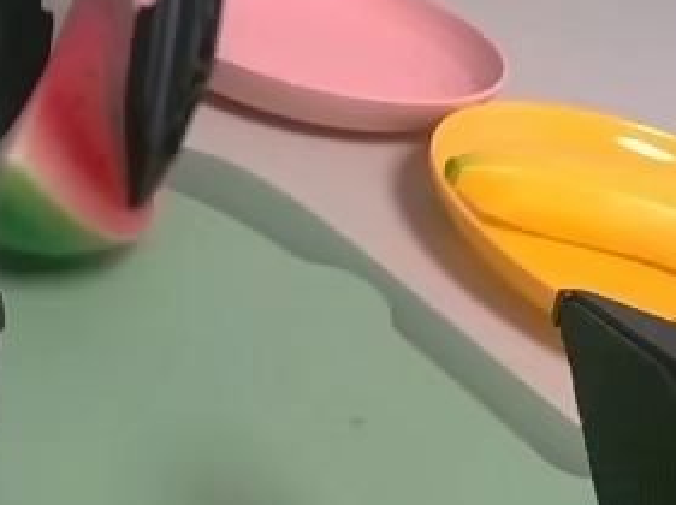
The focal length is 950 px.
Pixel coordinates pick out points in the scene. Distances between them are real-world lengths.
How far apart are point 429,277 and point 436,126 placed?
109 millimetres

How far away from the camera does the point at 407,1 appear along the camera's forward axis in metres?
0.572

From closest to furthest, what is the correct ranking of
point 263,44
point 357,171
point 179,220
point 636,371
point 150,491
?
point 636,371 → point 150,491 → point 179,220 → point 357,171 → point 263,44

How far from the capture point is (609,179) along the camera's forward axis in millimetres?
386

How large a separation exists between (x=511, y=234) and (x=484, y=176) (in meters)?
0.026

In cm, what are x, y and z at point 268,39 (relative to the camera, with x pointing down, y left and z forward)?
(-11.0, 3.7, 49.2)

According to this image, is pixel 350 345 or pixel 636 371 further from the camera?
pixel 350 345

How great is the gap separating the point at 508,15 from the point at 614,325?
1.835 feet

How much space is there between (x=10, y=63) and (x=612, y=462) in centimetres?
23.1

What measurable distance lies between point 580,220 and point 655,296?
3.9 cm

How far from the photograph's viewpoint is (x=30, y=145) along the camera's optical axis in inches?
9.48

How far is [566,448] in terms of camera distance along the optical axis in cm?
28.2

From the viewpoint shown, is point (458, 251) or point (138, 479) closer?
point (138, 479)

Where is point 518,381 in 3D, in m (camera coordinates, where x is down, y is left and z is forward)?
(0.040, -0.055, 0.305)

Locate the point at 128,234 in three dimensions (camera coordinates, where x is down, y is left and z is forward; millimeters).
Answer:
(-5, 63, 281)

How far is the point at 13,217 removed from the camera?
0.245 metres

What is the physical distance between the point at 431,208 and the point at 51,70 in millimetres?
178

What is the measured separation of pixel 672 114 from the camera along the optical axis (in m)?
0.570

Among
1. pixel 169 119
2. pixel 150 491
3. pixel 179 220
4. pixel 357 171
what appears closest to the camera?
pixel 150 491

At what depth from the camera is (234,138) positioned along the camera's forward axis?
39.6 cm

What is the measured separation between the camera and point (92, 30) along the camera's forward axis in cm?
28.1

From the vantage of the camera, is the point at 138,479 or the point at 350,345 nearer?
the point at 138,479

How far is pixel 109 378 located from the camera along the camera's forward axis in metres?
0.250
